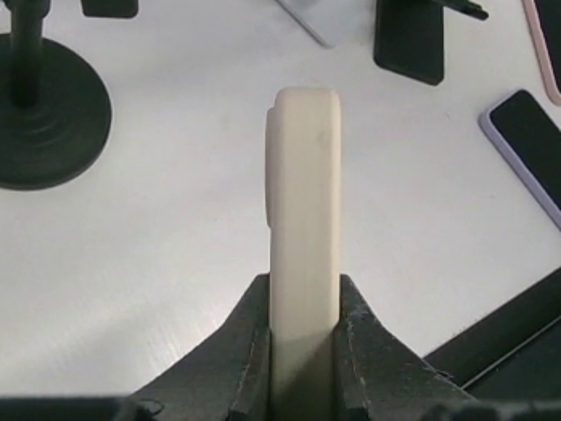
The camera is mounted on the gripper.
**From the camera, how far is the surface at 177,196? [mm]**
448 mm

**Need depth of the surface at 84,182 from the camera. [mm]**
428 mm

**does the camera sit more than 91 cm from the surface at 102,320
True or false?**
false

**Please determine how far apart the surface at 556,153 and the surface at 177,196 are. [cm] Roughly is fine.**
37 cm

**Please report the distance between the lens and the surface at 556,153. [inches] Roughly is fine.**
23 in

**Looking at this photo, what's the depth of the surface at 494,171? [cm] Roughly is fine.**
57 cm

